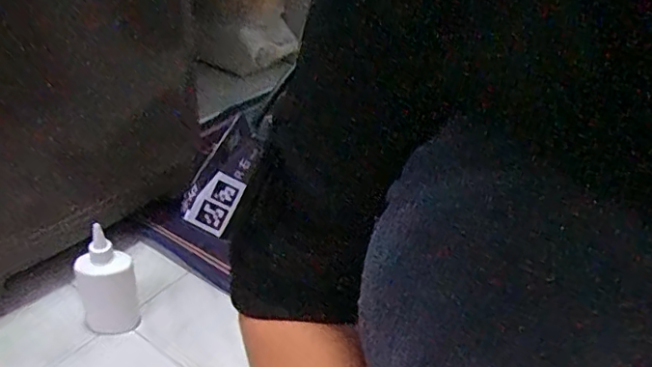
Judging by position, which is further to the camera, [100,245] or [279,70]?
[279,70]

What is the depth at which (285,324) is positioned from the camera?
336 millimetres

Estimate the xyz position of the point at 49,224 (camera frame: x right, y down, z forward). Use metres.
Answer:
(-0.366, 0.054, 0.749)

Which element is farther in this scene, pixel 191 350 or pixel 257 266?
pixel 191 350

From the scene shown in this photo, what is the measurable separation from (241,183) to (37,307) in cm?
62.6

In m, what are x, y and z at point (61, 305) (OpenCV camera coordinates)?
(-0.374, 0.172, 0.800)

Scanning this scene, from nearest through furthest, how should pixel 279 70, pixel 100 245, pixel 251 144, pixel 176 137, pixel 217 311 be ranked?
pixel 251 144, pixel 100 245, pixel 217 311, pixel 176 137, pixel 279 70

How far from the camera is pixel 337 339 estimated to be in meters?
0.329

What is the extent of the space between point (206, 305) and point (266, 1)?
3.024 ft

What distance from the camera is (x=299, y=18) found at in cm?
151.5

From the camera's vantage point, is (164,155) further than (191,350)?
Yes

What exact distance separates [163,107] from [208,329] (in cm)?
34.9

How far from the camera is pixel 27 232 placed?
2.337 feet

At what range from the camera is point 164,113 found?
885 millimetres

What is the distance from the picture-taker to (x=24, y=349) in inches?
28.59

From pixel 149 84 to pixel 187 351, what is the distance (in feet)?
1.248

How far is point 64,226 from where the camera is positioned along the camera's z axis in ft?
2.561

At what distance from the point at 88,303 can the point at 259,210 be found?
559mm

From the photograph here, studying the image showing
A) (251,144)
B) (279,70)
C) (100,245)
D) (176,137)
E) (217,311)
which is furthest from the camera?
(279,70)

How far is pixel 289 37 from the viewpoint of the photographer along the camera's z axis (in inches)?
60.12

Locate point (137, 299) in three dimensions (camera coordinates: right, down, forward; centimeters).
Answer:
(-26.6, 16.4, 79.8)

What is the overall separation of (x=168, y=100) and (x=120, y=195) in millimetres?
165

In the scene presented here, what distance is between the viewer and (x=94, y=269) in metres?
0.718
